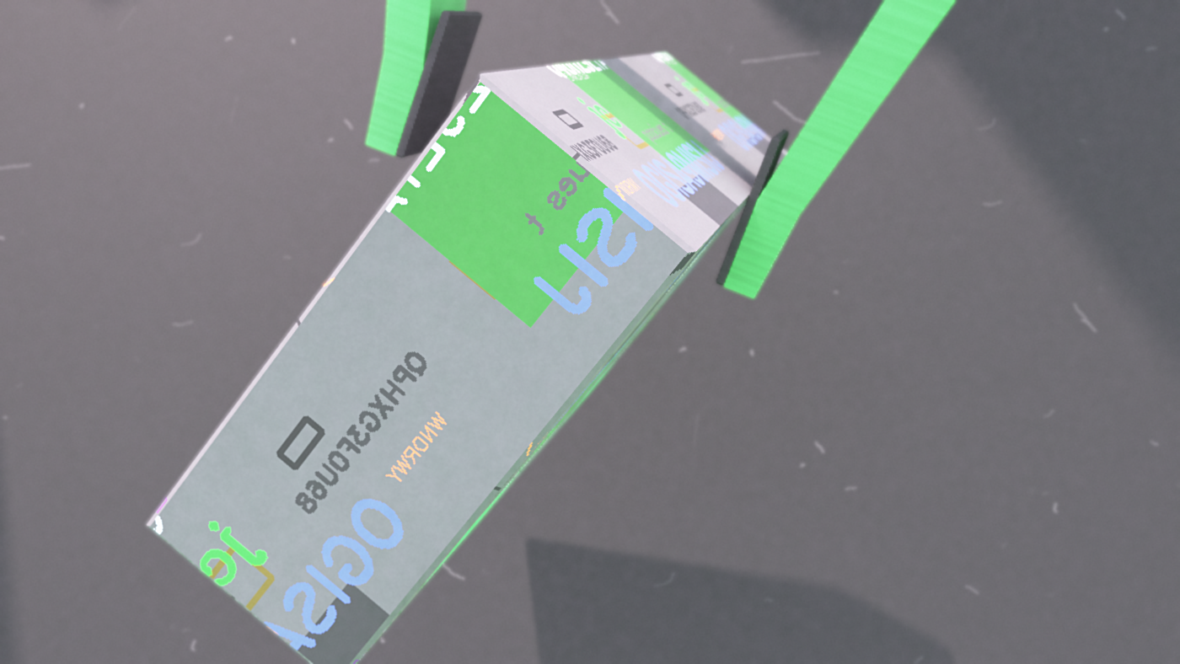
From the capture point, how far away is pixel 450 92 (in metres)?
0.31

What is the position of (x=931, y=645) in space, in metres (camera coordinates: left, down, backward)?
(-0.092, 0.084, -0.410)

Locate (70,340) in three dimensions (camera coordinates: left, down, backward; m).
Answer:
(0.148, 0.003, -0.434)

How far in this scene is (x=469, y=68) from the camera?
461 millimetres

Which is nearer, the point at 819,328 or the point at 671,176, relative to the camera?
the point at 671,176

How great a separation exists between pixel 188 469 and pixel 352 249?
4.5cm

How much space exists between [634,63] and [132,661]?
0.698 feet

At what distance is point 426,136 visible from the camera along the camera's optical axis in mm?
304

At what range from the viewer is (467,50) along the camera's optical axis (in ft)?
1.01

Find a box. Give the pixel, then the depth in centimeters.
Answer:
(458,340), 22.0 centimeters

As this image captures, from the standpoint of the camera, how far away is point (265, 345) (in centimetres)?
43.4

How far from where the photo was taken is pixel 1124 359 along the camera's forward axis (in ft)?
1.43

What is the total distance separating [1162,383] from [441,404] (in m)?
0.28

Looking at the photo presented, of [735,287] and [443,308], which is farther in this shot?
[735,287]

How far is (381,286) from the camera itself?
0.22m

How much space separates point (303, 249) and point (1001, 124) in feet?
0.69

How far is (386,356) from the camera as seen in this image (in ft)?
0.73

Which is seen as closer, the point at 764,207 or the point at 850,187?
the point at 764,207
